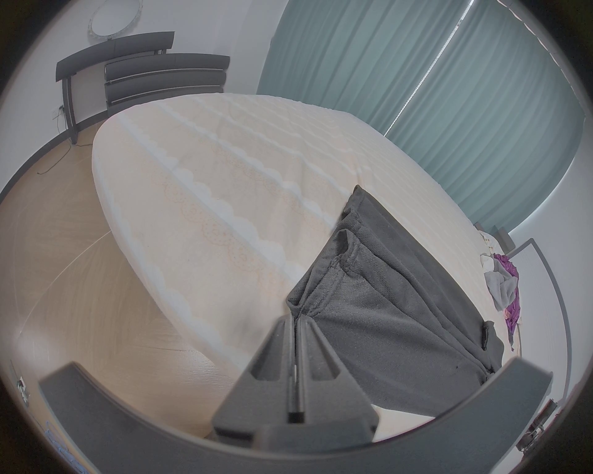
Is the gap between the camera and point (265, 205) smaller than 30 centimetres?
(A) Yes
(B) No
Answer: A
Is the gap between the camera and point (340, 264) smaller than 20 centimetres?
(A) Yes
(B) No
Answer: A
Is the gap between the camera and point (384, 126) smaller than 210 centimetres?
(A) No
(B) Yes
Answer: B
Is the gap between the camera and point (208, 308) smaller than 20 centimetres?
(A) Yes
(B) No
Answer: A
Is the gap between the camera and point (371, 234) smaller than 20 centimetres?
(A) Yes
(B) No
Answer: A
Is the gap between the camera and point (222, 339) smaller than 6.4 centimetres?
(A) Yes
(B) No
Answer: B
